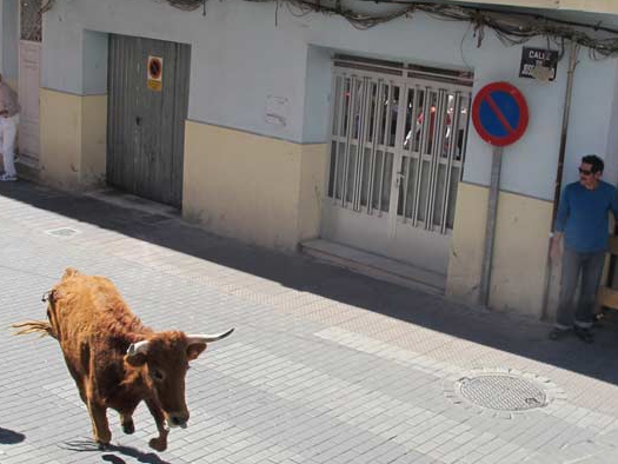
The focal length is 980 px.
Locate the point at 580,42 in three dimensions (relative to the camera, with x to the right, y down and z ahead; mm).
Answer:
(2631, -1825, 9459)

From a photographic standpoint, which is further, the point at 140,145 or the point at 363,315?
the point at 140,145

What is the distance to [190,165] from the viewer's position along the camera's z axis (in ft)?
44.8

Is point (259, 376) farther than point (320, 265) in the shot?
No

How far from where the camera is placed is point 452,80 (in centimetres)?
1100

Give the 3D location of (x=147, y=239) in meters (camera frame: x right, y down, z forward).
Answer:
(-2.12, 0.10, 12.91)

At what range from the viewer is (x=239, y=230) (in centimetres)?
1317

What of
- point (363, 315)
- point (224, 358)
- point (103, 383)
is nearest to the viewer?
point (103, 383)

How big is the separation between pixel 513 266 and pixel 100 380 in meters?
5.47

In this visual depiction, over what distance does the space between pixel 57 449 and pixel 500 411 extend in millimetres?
3511

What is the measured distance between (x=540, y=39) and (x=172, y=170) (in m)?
6.51

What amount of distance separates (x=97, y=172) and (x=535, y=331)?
8260 millimetres

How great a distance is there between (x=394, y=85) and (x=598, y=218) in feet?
11.0

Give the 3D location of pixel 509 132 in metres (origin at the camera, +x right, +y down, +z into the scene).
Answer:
(2.04, -1.01, 9.95)

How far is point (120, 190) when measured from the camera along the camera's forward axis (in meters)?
15.5

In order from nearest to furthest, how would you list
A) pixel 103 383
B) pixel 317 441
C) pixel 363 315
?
pixel 103 383
pixel 317 441
pixel 363 315

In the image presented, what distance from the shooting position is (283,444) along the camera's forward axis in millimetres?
7019

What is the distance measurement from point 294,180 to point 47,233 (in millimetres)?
3343

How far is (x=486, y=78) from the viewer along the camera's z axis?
10282 mm

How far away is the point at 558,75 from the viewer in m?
9.73

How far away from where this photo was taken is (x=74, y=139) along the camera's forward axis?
15.3 metres

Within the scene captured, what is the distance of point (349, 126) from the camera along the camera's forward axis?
12249mm

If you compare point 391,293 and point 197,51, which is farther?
point 197,51
